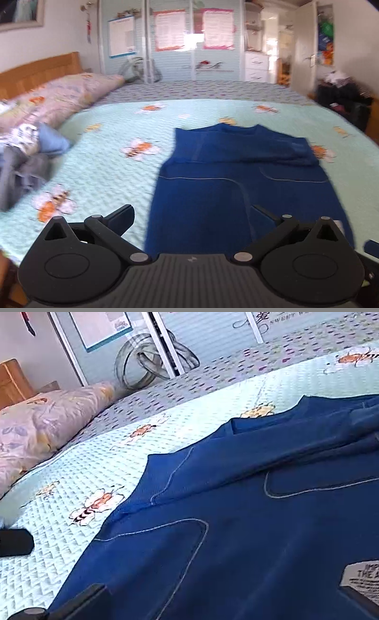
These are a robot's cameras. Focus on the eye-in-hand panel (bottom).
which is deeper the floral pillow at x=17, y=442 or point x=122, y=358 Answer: point x=122, y=358
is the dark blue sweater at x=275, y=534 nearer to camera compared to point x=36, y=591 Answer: yes
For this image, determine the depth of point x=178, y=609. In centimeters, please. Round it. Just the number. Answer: 30
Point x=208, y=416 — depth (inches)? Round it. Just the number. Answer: 34
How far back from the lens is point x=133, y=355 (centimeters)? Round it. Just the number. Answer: 272
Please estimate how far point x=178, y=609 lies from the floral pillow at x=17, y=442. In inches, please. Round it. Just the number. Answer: 47
